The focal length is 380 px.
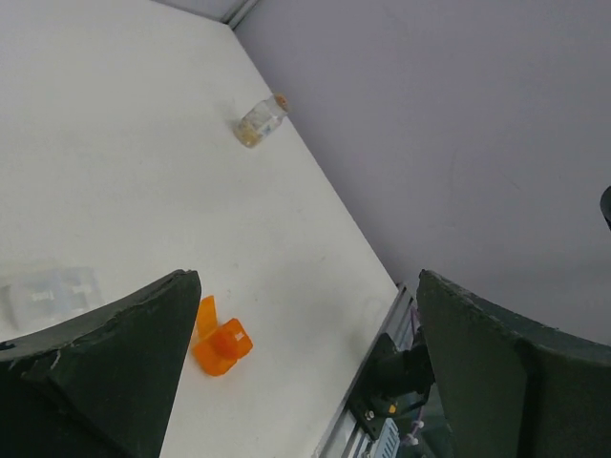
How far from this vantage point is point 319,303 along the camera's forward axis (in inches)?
23.01

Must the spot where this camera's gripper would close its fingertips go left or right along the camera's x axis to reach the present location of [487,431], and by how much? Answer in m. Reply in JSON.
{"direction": "right", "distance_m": 0.043}

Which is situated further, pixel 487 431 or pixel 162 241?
pixel 162 241

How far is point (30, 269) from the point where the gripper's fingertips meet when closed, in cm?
27.6

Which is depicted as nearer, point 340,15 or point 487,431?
point 487,431

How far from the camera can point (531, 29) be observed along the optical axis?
0.643 m

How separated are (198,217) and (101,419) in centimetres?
41.1

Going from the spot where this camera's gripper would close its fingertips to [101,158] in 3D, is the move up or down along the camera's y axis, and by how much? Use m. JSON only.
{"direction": "up", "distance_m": 0.099}

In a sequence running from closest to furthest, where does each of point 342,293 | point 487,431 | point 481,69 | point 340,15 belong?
point 487,431
point 342,293
point 481,69
point 340,15

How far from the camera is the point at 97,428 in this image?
8.0cm

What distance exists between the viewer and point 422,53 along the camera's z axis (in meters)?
0.724

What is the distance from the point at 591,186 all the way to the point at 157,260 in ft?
2.410

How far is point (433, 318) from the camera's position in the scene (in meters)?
0.126

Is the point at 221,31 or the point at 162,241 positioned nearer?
the point at 162,241

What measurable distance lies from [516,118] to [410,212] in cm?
26.7

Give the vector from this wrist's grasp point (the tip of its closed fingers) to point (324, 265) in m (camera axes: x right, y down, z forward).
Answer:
(0.031, 0.039, 0.498)

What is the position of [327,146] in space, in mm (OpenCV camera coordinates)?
(50, -196, 851)

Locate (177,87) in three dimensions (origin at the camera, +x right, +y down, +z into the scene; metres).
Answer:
(-0.198, -0.224, 0.572)

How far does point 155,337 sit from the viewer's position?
10.8cm

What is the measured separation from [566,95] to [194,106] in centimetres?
63.5

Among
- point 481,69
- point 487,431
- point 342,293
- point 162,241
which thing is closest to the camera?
point 487,431

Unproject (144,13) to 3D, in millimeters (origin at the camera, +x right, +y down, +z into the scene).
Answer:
(-262, -356, 601)

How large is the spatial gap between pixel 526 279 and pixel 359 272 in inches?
13.67

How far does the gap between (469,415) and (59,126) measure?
17.61 inches

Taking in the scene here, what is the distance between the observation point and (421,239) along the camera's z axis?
82.7 cm

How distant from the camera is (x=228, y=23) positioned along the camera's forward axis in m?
0.850

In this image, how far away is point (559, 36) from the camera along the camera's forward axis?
0.629 meters
